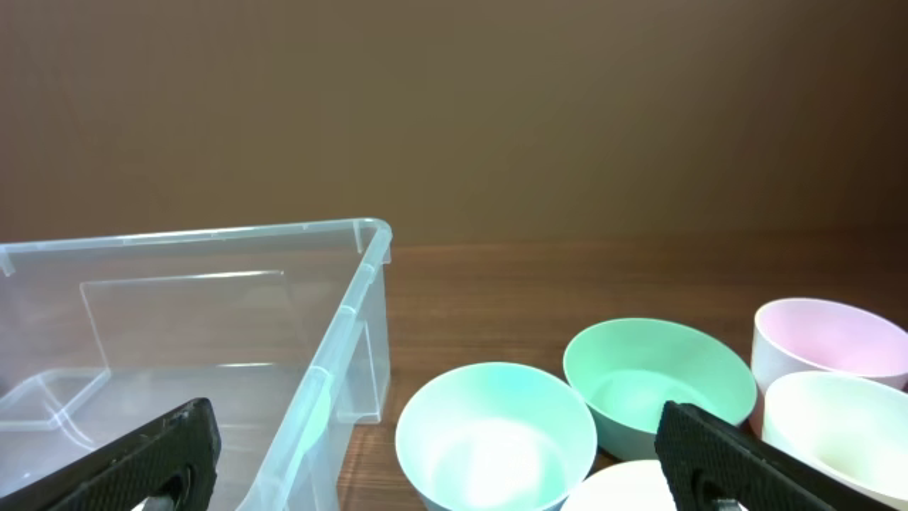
Q: Measuring the pink cup's sideways offset from the gripper along the camera's left-to-right axis, is it positive or negative?
A: positive
Q: After giving the photo a quarter turn to the right, is the gripper above or below the pink cup?
A: above
